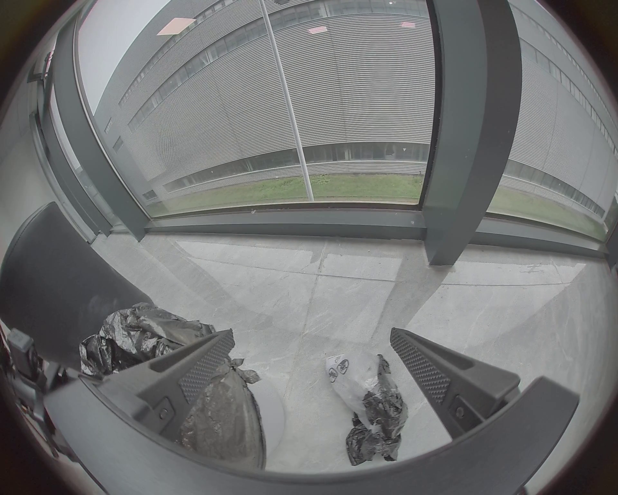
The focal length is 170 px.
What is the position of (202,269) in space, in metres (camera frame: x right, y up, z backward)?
(-0.348, -0.069, -0.493)

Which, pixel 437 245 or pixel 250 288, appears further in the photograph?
pixel 250 288

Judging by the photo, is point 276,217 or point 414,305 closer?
point 414,305

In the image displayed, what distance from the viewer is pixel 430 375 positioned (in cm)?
5.2

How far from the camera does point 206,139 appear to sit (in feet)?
1.327

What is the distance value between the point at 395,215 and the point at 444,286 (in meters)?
0.214

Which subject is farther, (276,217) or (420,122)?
(276,217)

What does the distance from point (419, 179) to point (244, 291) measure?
0.531m

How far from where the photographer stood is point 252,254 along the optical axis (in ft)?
1.599

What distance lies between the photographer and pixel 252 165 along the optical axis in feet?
1.486

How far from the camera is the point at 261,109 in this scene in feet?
1.066

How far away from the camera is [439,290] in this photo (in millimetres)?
300

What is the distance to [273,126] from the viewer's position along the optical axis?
0.354 m

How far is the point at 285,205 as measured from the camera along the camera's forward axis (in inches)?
20.65

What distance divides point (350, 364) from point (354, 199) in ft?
1.323

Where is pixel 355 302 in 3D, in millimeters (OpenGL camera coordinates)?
(98, -112, -332)

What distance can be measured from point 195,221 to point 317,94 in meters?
0.652

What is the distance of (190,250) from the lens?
58.0cm

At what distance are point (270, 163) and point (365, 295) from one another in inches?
16.54

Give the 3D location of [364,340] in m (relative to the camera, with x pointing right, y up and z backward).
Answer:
(0.103, -0.170, -0.279)

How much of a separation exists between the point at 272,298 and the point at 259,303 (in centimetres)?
3.3
